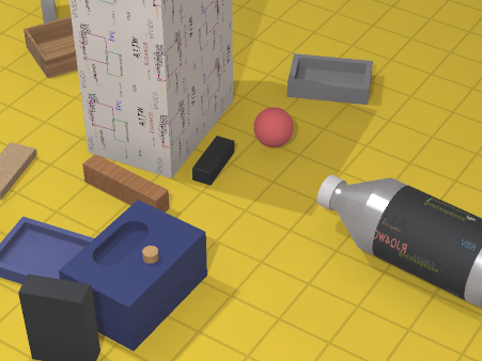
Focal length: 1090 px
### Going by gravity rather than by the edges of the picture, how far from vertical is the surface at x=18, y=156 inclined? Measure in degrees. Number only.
89

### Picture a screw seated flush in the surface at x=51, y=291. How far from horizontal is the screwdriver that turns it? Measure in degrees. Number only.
89

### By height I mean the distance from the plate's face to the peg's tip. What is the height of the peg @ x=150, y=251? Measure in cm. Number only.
0.8

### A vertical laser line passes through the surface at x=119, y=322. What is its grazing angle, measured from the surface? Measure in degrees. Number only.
0

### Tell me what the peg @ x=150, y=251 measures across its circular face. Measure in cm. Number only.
1.3

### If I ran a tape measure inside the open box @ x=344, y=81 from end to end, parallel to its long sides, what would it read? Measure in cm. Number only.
7.3

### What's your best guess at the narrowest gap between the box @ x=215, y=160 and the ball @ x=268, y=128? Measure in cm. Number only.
2.2

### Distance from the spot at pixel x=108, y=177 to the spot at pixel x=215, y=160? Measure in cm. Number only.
10.5

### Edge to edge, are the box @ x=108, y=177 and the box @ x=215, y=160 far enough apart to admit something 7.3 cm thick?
no

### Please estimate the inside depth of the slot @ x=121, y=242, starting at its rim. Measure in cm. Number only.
0.9

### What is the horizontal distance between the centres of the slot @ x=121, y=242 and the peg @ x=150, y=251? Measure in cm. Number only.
3.1

